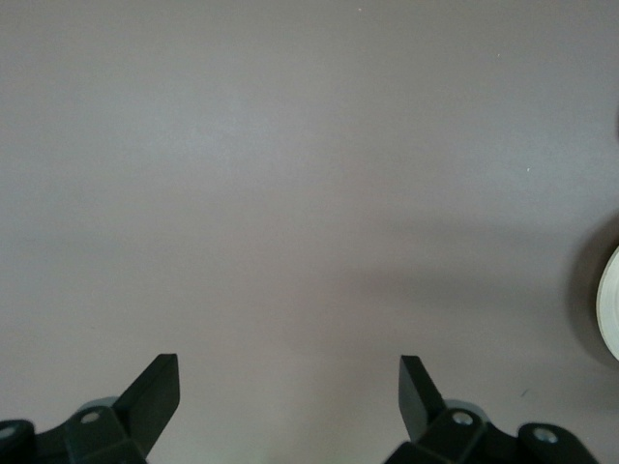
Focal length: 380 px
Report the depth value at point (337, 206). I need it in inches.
24 in
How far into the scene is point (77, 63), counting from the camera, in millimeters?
596 mm
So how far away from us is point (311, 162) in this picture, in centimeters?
60 cm
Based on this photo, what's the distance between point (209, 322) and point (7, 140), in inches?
18 in
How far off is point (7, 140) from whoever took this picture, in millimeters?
623 mm
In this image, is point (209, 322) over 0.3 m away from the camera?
yes
